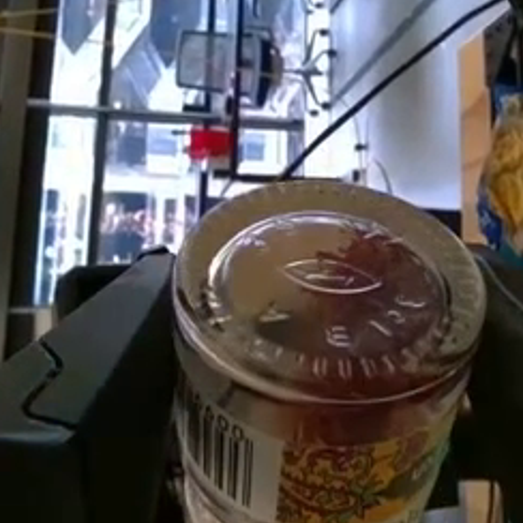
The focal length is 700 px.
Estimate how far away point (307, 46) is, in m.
4.759
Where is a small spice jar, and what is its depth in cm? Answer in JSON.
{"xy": [333, 301], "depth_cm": 8.8}
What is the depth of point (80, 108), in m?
4.580
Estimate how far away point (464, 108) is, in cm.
78.7
